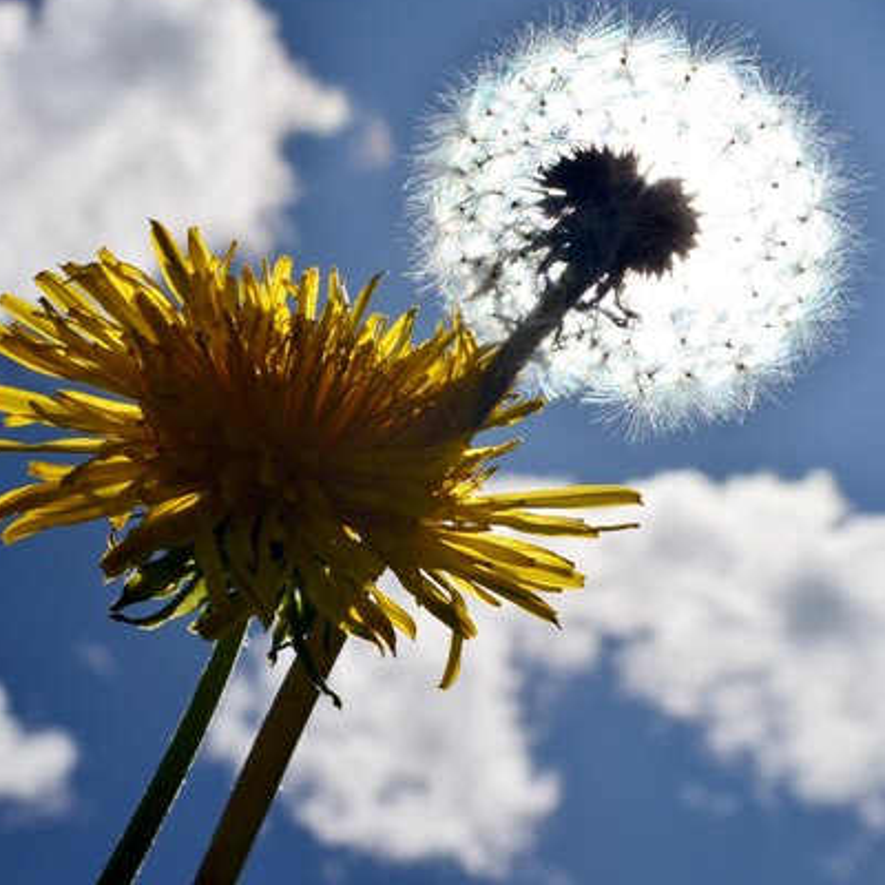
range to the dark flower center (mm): 183
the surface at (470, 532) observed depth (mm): 193
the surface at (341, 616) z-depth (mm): 173
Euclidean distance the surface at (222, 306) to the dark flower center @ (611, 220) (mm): 37
